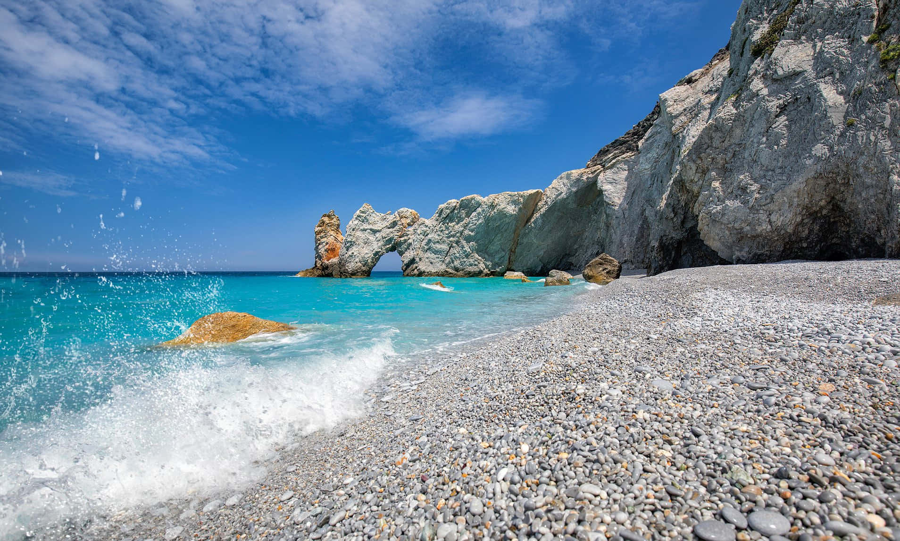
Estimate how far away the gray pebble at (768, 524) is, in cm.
216.8
